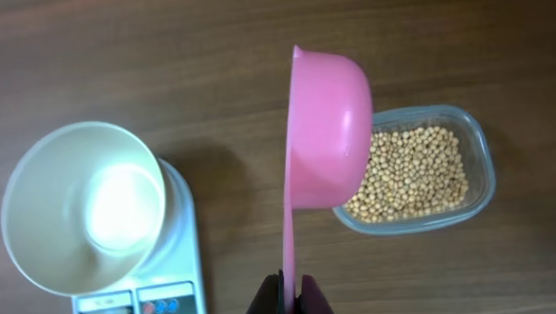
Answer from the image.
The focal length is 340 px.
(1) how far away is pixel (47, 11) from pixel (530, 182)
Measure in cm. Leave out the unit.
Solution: 69.3
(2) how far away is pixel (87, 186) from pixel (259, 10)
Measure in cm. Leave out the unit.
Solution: 31.6
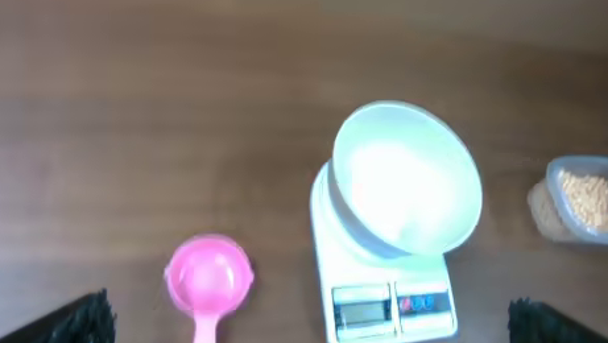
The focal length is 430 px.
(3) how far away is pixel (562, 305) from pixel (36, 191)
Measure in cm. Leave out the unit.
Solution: 61.6
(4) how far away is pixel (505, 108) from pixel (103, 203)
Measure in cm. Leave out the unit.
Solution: 59.4
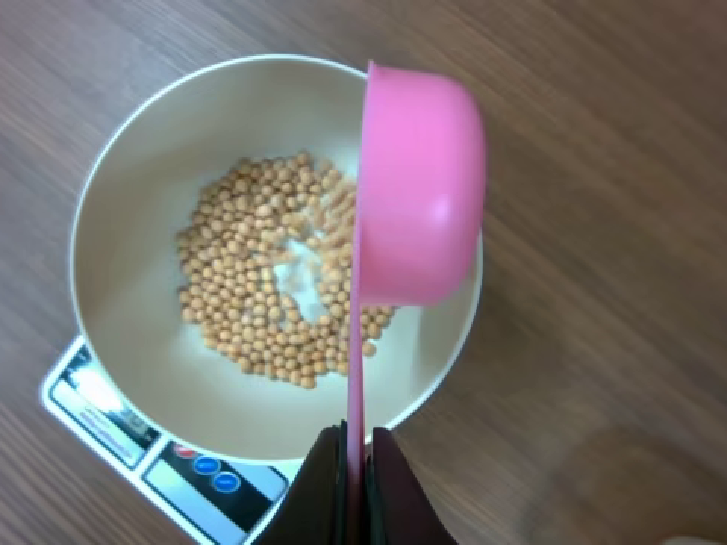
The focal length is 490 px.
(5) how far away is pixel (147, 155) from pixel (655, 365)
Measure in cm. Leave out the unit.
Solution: 30.1
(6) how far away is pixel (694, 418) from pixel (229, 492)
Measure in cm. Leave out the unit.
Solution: 27.2
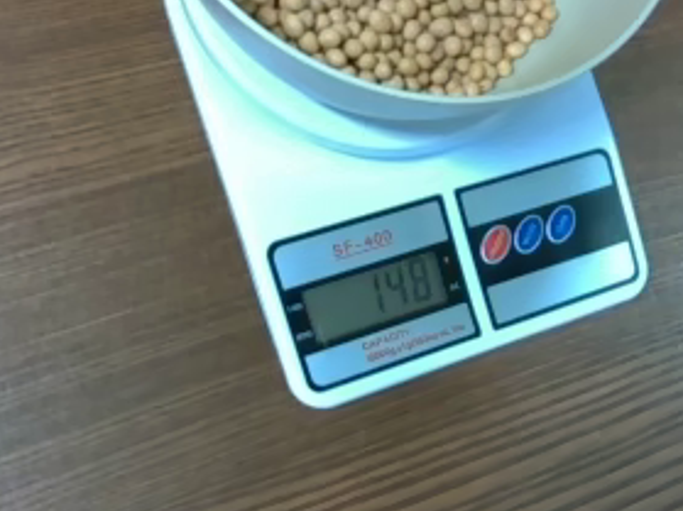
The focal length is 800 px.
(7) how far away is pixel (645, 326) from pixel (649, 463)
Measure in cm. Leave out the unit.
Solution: 5.8
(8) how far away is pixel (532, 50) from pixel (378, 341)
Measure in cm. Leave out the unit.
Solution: 11.8
